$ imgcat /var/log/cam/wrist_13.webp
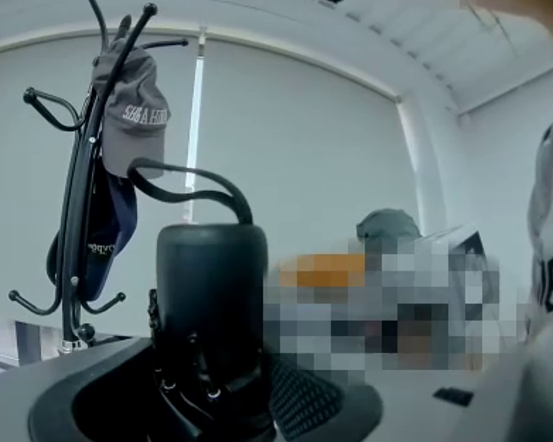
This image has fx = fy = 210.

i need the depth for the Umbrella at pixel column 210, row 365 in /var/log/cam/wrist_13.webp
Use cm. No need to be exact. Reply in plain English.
About 7 centimetres from the camera.
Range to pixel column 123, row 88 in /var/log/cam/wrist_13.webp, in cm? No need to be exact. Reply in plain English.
About 25 centimetres from the camera.
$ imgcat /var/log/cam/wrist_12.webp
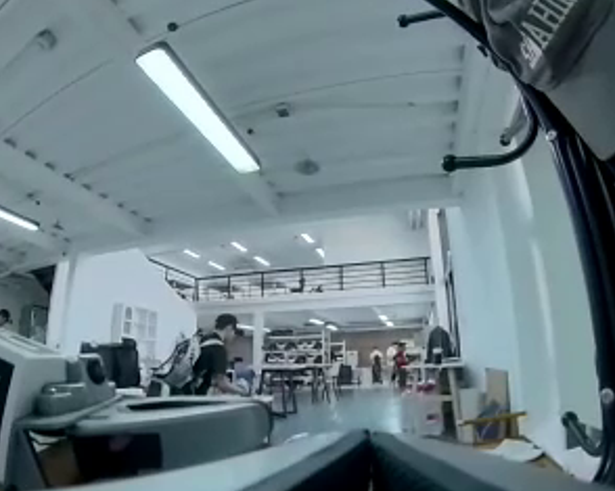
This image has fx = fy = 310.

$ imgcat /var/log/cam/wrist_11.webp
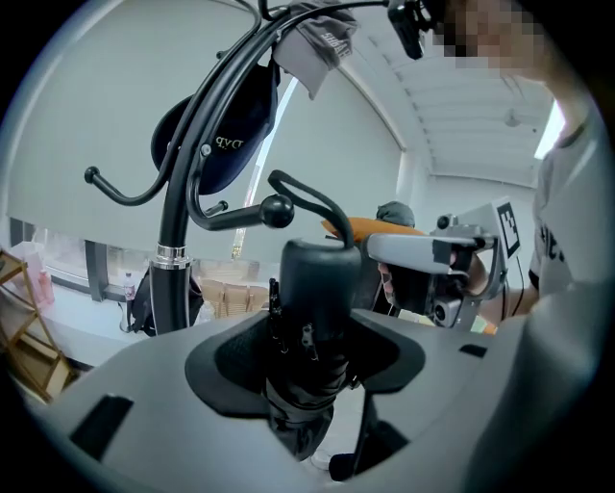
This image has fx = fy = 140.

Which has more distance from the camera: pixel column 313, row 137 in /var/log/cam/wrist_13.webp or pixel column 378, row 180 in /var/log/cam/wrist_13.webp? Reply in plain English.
Probably pixel column 378, row 180 in /var/log/cam/wrist_13.webp.
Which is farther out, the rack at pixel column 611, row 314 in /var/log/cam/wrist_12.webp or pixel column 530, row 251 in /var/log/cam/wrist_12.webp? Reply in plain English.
Pixel column 530, row 251 in /var/log/cam/wrist_12.webp lies farther out.
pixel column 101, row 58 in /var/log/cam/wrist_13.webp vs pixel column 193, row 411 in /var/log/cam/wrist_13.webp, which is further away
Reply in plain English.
That would be pixel column 101, row 58 in /var/log/cam/wrist_13.webp.
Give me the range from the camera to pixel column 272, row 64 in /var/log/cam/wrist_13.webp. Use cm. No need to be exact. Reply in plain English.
132 centimetres from the camera.
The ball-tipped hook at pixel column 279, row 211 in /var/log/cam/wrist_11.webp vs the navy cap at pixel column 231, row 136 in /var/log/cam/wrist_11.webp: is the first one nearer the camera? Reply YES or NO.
YES
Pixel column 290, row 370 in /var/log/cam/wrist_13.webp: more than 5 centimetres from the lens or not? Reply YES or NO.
YES
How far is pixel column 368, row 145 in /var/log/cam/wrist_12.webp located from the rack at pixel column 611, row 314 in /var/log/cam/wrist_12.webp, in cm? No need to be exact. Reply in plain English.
That's roughly 269 centimetres.
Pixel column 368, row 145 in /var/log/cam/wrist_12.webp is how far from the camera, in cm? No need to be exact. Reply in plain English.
Depth: 268 centimetres.
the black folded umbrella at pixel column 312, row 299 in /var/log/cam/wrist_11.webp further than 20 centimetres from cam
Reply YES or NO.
NO
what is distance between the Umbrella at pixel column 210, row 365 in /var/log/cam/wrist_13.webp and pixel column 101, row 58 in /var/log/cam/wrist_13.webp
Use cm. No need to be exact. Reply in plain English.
Best guess: 51 centimetres.
